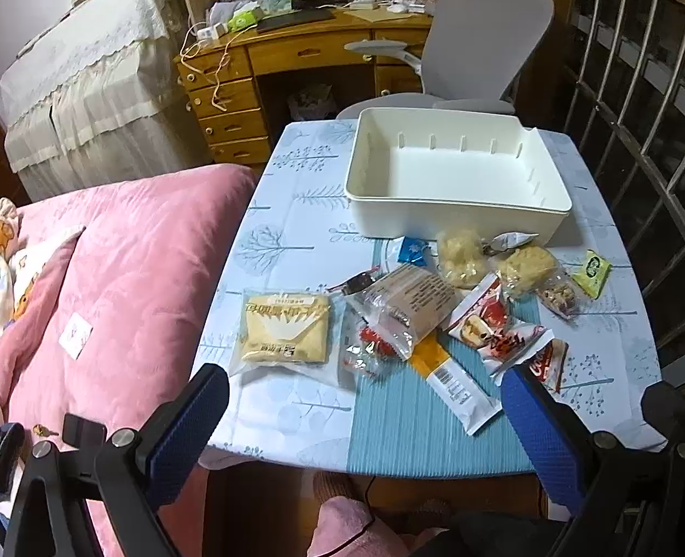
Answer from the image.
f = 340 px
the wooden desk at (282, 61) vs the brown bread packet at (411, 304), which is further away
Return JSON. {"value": "wooden desk"}
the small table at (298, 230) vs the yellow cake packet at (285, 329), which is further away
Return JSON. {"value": "small table"}
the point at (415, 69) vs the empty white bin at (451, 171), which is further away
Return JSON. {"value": "point at (415, 69)"}
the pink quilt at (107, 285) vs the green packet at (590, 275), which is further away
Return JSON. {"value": "pink quilt"}
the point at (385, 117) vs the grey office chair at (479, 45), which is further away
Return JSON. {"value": "grey office chair at (479, 45)"}
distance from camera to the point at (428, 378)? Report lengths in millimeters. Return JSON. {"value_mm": 395}
